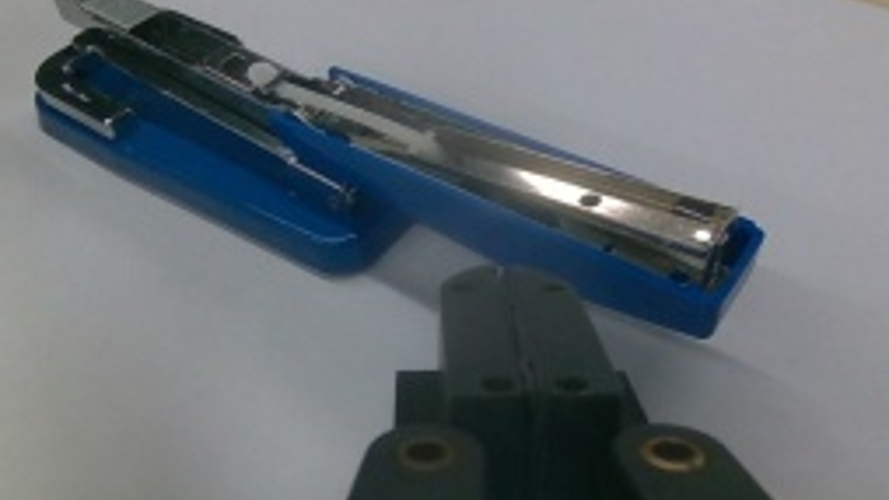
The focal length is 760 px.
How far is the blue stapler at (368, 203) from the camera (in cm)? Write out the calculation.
Real size ≈ 4.5 cm
Opposite edges: (343, 270), (410, 97)
Size in the image = sqrt((410 - 343)^2 + (270 - 97)^2) = 186 px
Distance from the camera = focal length * real size / size in the image = 760 * 4.5 / 186 = 18.4 cm
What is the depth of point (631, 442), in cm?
7.1
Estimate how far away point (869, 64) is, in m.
0.24
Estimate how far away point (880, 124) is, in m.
0.22
